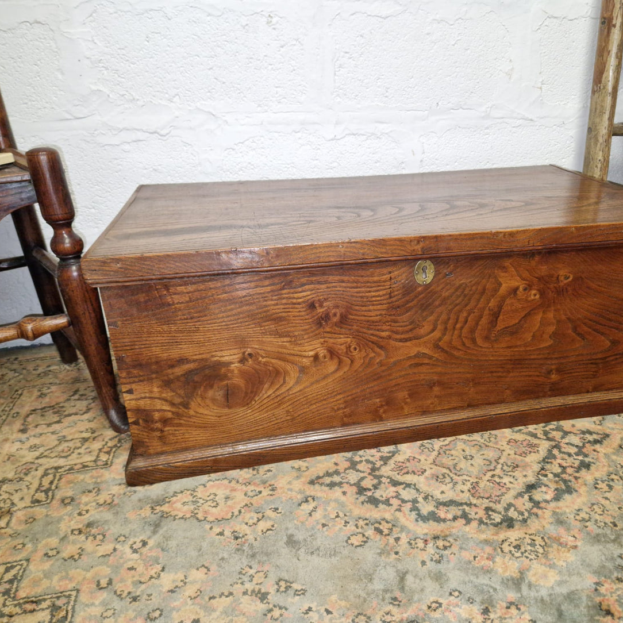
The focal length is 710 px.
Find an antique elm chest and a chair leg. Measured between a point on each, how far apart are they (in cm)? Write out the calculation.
Antique elm chest: pixel (382, 311), depth ≈ 103.4 cm
Chair leg: pixel (76, 283), depth ≈ 106.0 cm
Difference in the image plane ≈ 46.0 cm
Depth difference = 106.0 − 103.4 = 2.6 cm
Straight-line distance = √(difference in the image plane² + depth difference²) = √(46.0² + 2.6²) = 46.1 cm
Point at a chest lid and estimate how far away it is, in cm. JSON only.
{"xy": [372, 221], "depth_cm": 105.4}
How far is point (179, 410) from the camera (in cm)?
102.6
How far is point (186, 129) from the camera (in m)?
1.318
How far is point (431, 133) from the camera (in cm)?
142.6
